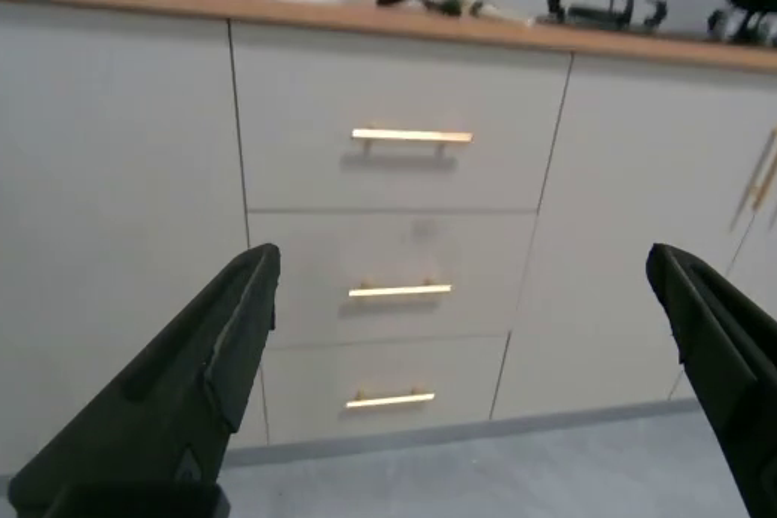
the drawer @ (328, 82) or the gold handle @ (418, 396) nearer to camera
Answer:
The drawer.
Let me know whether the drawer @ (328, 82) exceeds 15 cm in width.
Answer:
Yes.
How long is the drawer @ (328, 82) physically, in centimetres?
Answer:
41.3 cm.
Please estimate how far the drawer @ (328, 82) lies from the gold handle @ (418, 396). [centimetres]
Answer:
56.5 cm.
